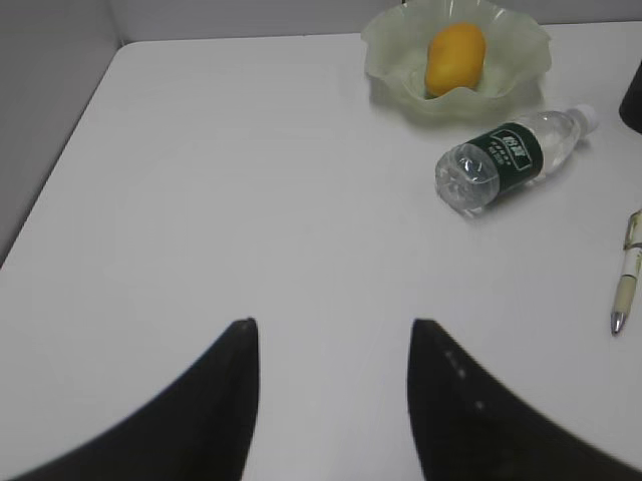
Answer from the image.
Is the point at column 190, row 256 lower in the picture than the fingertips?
No
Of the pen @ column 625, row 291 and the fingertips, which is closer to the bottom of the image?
The fingertips
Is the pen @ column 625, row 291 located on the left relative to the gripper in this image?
No
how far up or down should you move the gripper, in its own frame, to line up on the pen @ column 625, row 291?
Down: 10.9 cm
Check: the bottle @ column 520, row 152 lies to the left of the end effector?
No
